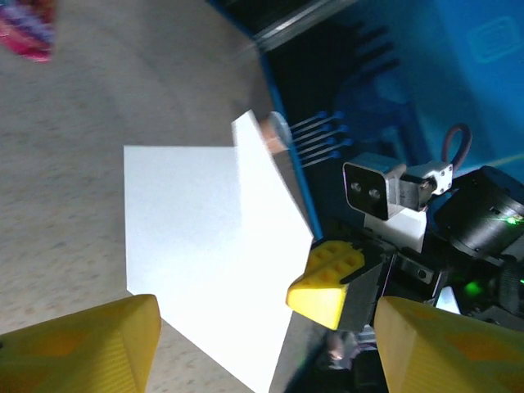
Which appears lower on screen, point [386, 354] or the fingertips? In the photo, point [386, 354] appears lower than the fingertips.
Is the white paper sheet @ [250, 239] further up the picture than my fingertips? Yes.
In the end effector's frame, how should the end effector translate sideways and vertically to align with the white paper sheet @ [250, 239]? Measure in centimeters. Go 1.0 cm left and 3.8 cm down.
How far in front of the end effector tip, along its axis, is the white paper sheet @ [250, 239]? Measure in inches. Something like 3.6 in.
